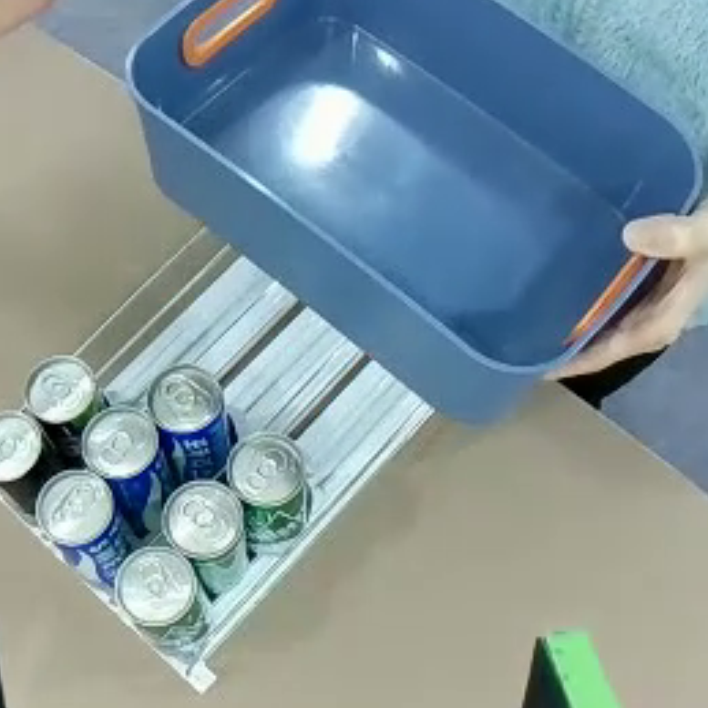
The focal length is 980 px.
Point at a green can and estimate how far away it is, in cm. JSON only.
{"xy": [269, 477], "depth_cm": 63.0}
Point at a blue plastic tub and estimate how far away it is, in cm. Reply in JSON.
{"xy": [416, 159], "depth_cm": 58.8}
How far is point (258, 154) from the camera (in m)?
0.598
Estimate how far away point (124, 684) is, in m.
0.718
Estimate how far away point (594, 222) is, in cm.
56.1
